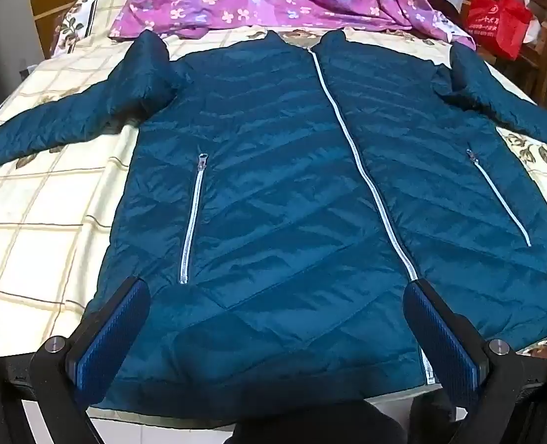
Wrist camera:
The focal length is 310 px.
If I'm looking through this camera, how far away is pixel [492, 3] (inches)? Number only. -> 34
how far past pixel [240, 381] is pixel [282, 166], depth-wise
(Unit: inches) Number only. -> 6
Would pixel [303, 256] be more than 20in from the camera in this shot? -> No
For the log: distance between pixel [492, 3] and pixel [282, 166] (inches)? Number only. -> 59
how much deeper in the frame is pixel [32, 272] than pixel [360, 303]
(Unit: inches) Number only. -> 2
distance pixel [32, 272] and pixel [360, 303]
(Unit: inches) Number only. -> 13
